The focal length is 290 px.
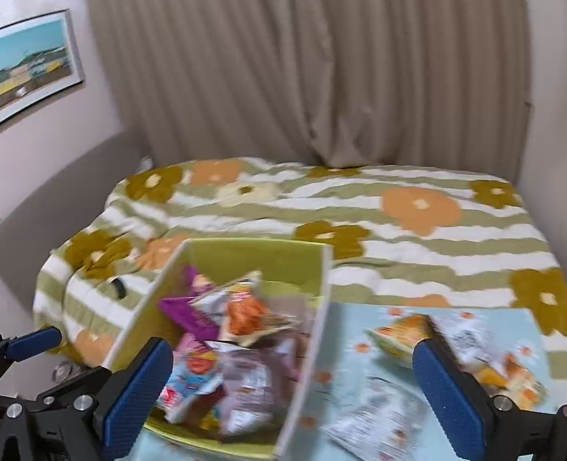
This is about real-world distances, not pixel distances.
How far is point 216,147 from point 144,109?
498mm

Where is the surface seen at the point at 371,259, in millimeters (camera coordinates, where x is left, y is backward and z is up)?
(-246, -772, -80)

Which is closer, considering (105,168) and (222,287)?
(222,287)

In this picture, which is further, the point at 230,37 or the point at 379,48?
the point at 230,37

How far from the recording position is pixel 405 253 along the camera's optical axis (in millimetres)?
777

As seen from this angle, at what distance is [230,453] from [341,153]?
1.22m

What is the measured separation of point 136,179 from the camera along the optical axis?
122.5 cm

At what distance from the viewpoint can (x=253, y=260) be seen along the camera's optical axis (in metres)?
0.46

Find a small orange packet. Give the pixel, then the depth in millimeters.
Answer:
[513,375], 240 millimeters

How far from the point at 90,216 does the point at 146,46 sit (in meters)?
0.94

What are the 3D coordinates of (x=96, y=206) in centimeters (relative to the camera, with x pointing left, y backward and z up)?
(90.8, -116.9, 13.7)

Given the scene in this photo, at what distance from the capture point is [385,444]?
0.23 m

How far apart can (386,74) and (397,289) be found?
0.93 metres

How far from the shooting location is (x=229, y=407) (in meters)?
0.23

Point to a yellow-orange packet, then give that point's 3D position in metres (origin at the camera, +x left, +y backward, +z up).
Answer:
(401, 338), at (-0.143, -0.306, -0.128)

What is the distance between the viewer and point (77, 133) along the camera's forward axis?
1.14 m

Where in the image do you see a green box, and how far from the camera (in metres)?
(262, 254), 0.452 metres

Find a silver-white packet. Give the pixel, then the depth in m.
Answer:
[376,427], 0.237 m

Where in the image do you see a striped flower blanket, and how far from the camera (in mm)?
[383,221], 910 mm

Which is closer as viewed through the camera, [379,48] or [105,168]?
[379,48]

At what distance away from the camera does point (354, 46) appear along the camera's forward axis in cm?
102.4

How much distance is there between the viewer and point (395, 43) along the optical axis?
987 millimetres
